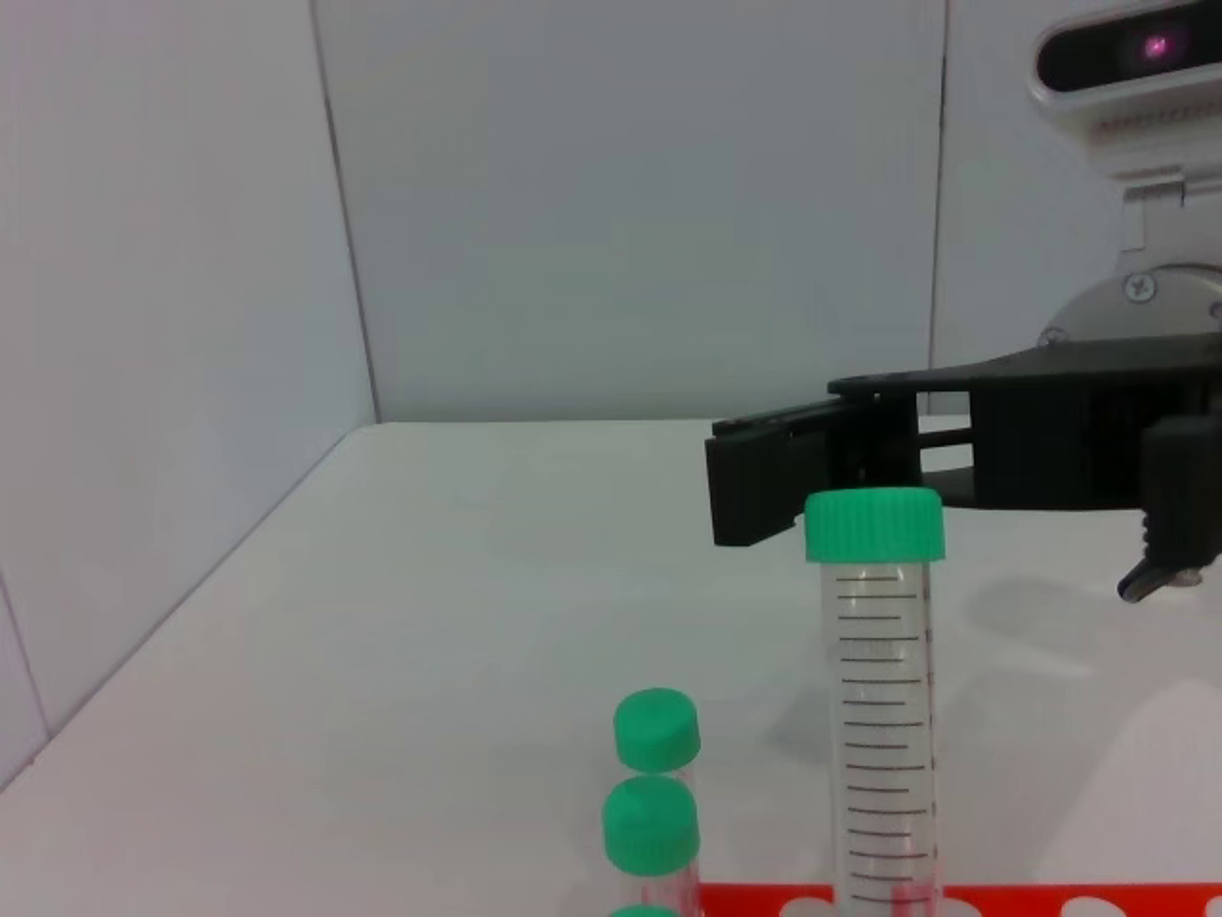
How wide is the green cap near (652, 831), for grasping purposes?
2.0 centimeters
